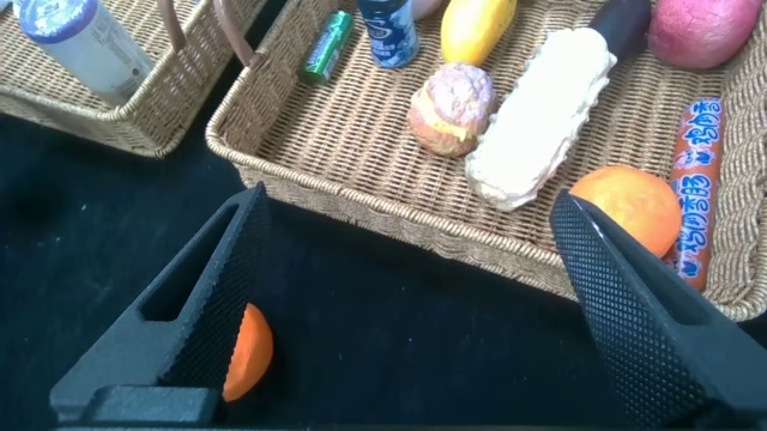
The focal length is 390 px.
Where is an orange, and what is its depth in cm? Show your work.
Position in the image: (246, 352)
Edges: (240, 398), (263, 316)
Apparent size = √((263 - 240)² + (398 - 316)²) = 85 px
Actual size ≈ 5.9 cm
Depth = focal length × actual size / apparent size = 390 × 5.9 / 85 = 27.1 cm
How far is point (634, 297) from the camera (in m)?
0.09
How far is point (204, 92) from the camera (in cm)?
41.9
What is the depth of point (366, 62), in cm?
41.0
